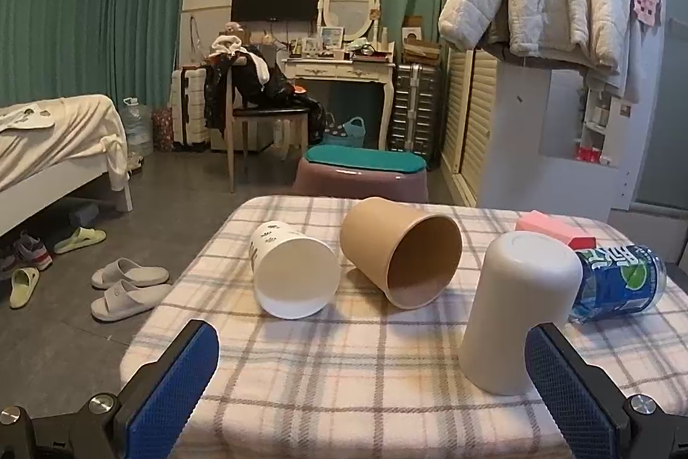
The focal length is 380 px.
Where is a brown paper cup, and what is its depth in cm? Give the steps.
Pixel: (416, 272)
Opposite edges: (341, 237), (454, 271)
Size in pixels = √((454 - 341)² + (271 - 237)²) = 118 px
Actual size ≈ 11.2 cm
Distance from the camera = focal length × actual size / size in pixels = 380 × 11.2 / 118 = 36.1 cm
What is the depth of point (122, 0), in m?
2.537
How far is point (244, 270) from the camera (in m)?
0.360
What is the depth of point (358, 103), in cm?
257.1
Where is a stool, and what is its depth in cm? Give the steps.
Pixel: (331, 170)
Opposite edges: (297, 169), (426, 177)
Size in pixels = √((426 - 297)² + (177 - 169)²) = 129 px
Actual size ≈ 31.3 cm
Distance from the camera = focal length × actual size / size in pixels = 380 × 31.3 / 129 = 92.2 cm
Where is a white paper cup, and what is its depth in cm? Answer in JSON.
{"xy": [294, 269], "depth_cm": 29.1}
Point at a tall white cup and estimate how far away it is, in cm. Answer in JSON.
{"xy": [528, 286], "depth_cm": 20.5}
